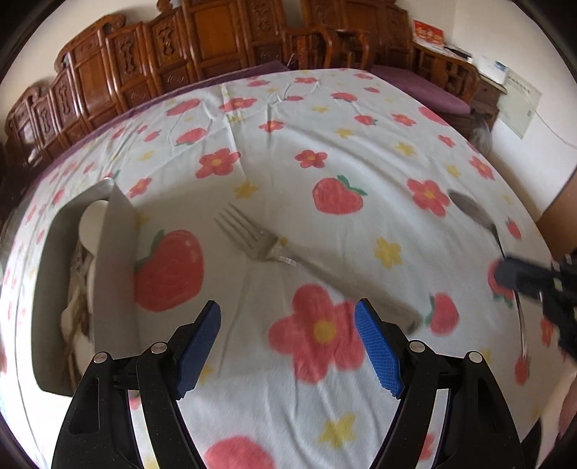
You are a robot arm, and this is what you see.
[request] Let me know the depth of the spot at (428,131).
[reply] 27.5 cm
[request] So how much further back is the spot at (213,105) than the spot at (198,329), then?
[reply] 25.1 cm
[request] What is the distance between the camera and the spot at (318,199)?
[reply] 20.1 cm
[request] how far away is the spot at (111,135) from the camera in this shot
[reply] 35.4 cm
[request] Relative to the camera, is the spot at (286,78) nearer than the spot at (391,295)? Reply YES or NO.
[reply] NO
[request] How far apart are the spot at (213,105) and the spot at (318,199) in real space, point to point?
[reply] 30.9 cm
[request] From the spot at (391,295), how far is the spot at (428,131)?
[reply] 29.7 cm
